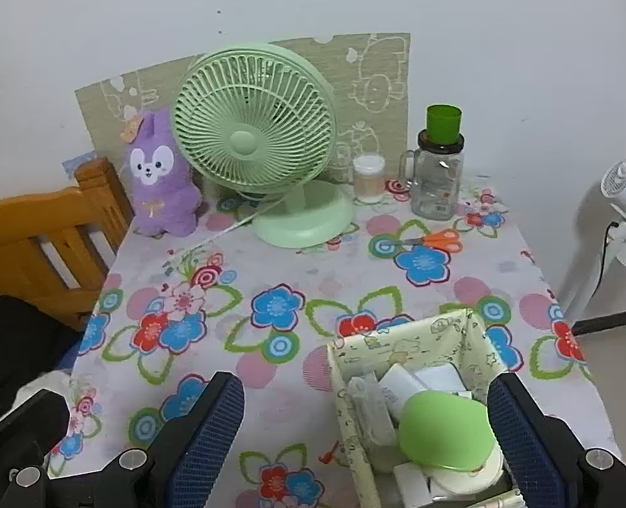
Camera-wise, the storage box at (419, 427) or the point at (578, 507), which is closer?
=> the point at (578, 507)
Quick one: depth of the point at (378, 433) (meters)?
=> roughly 0.327 meters
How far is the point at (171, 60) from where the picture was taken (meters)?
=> roughly 0.579 meters
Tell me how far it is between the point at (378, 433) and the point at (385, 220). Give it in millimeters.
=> roughly 395 millimeters
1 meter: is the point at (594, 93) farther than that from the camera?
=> no
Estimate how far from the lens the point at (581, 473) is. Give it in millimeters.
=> roughly 60 millimeters
